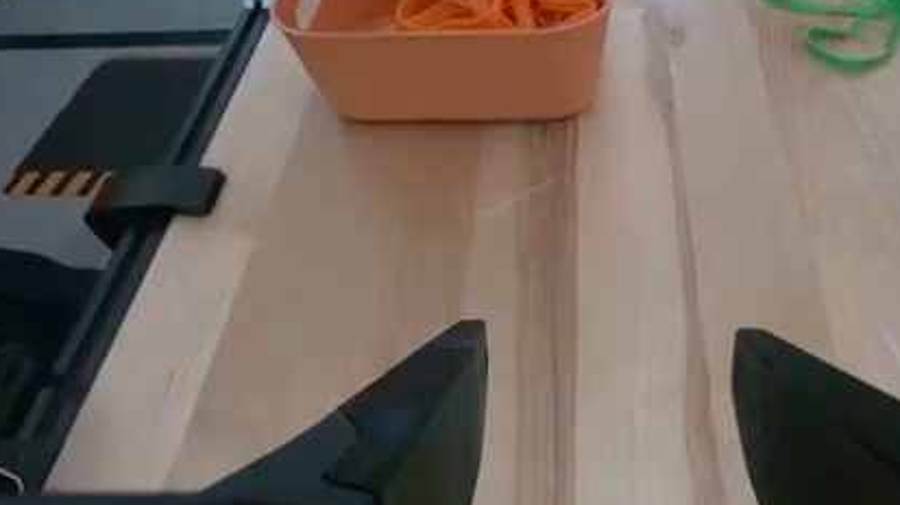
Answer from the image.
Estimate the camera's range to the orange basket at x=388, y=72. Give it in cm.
31.4
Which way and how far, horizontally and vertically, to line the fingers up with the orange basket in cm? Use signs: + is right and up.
-8.2, 1.1
